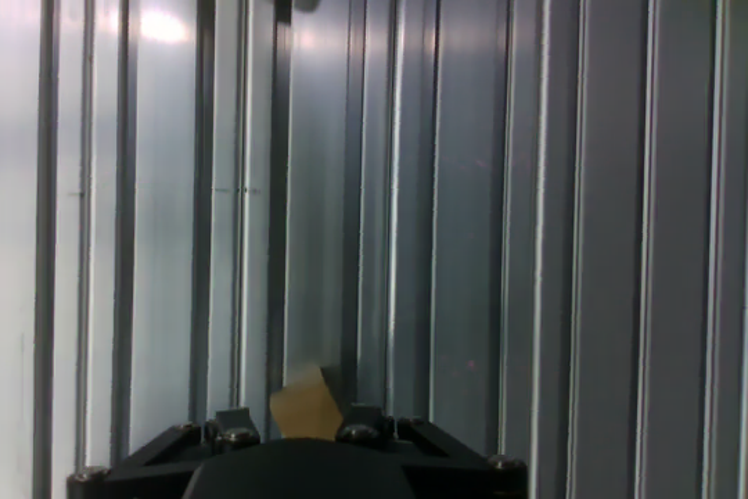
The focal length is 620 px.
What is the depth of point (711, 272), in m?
0.341
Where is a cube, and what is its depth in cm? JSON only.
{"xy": [305, 406], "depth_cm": 31.0}
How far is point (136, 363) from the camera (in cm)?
32.9
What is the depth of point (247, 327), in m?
0.331
